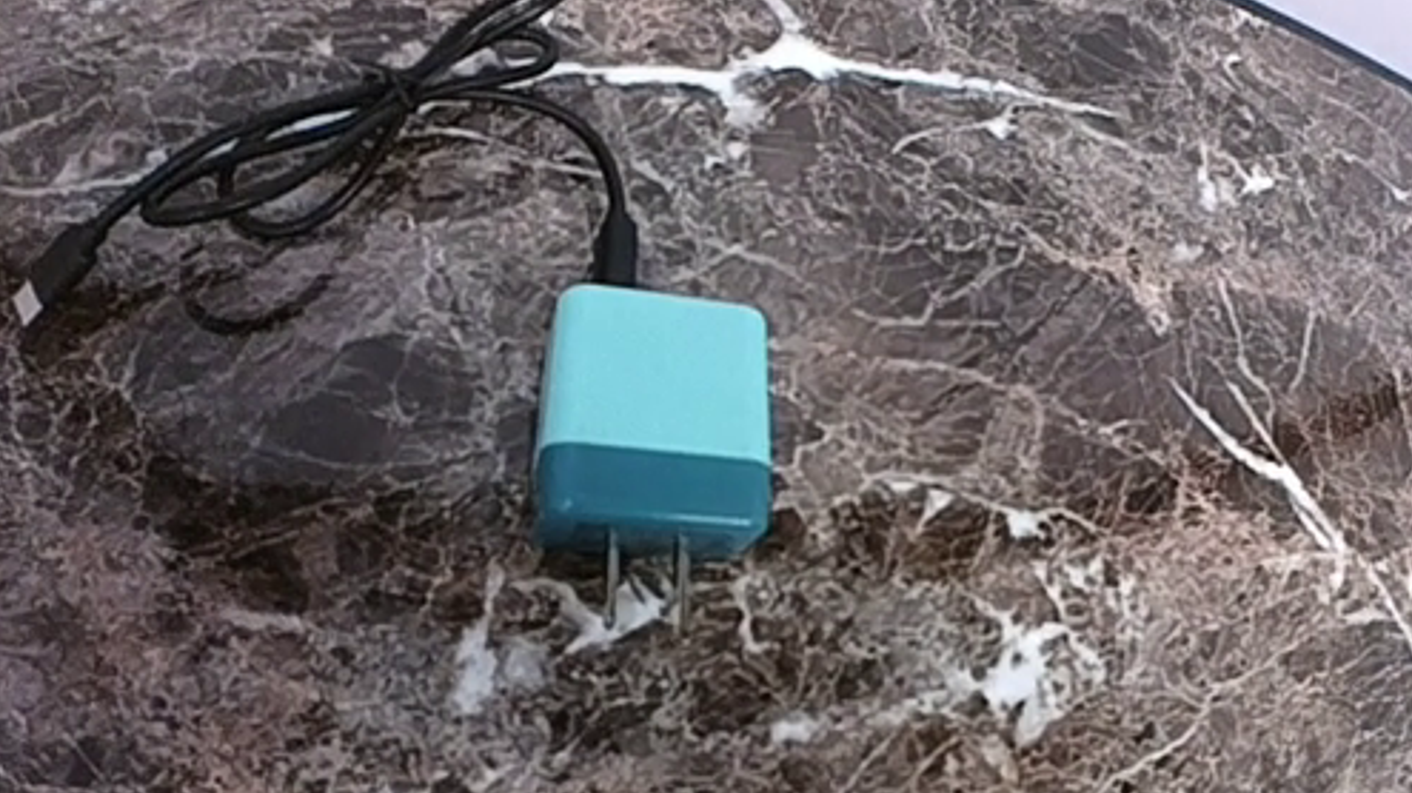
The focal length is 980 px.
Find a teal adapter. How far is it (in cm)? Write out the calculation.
Location: (654, 435)
Edge pixels: (653, 292), (653, 551)
Apparent span = 551 - 292 = 259 px
Physical span ≈ 4.7 cm
Distance from the camera = focal length * physical span / apparent span = 980 * 4.7 / 259 = 17.8 cm
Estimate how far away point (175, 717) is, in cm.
14.9
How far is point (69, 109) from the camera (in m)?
0.157
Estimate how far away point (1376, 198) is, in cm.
32.2
